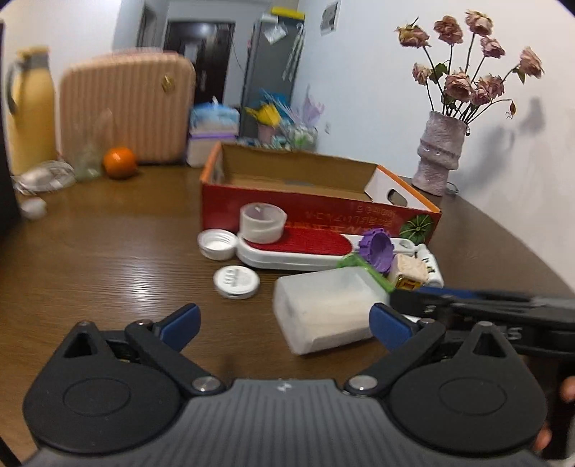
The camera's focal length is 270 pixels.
> Distance of the frosted white plastic box at pixel 323,309 from the lens? Reply in plain English.
Somewhere near 194 millimetres.
> How far does the open red cardboard box at pixel 316,201 lie from the point of view of this shot? Reply in plain English.
Close to 306 millimetres.
> Which would the camera see as farther away: the ribbed pink case at pixel 126,108 or the purple flower-shaped lid at pixel 377,248? Reply in plain English.
The ribbed pink case is more distant.
> Estimate the camera's range to the beige block at pixel 410,269. Reply in plain English.
270 millimetres, roughly.
> Determine whether the orange at pixel 119,162 is located at a distance greater than 220 millimetres from the camera. (yes/no)
yes
